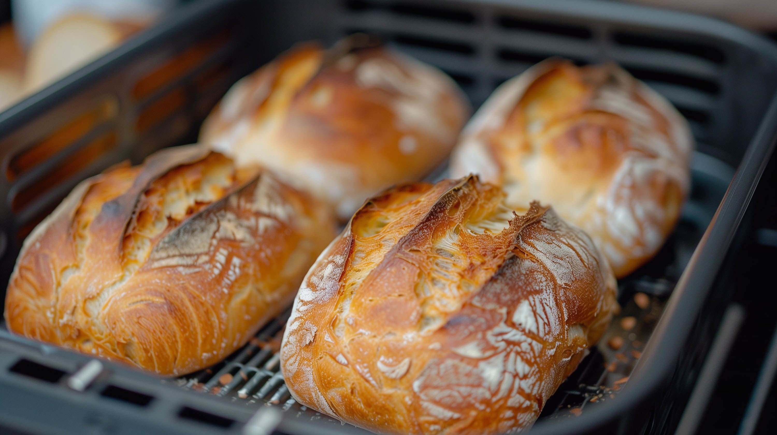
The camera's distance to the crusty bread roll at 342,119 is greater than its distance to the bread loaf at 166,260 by 85 mm.
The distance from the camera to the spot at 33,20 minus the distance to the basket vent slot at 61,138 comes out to 127 mm.
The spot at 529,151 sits 389 mm from the camera.
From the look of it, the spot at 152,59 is 412 mm from the camera.
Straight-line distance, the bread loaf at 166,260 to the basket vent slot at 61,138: 96 mm.
